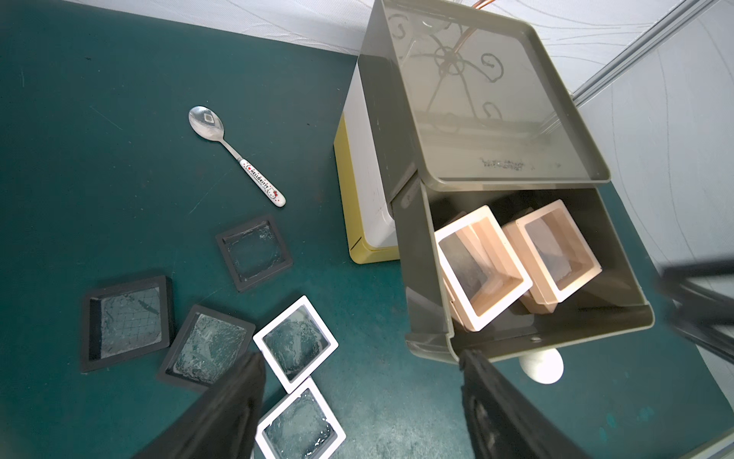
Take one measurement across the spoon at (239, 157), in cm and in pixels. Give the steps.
True size ≈ 17.6 cm
Endpoints: (191, 109), (285, 203)
Size in the image = √((285 - 191)² + (203 - 109)²) = 133 px
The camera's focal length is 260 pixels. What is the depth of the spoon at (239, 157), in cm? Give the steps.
Depth = focal length × true size / size in the image = 260 × 17.6 / 133 = 34.4 cm
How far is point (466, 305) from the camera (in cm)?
18.3
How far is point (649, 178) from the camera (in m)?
0.595
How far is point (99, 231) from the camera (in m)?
0.283
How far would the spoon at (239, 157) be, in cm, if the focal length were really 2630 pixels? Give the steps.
Depth = focal length × true size / size in the image = 2630 × 17.6 / 133 = 348.0 cm
